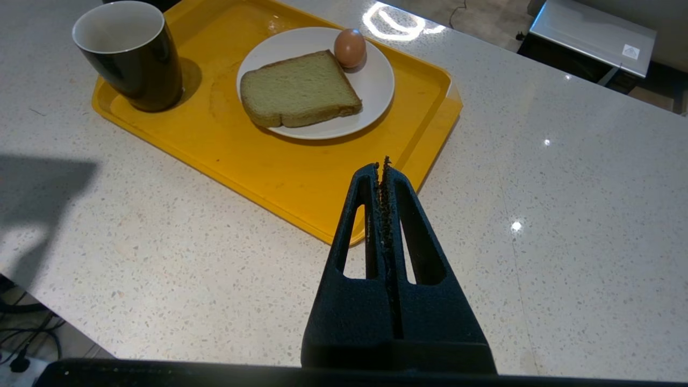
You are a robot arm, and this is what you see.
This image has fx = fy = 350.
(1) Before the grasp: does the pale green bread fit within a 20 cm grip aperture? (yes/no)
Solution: yes
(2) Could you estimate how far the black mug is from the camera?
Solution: 39.9 cm
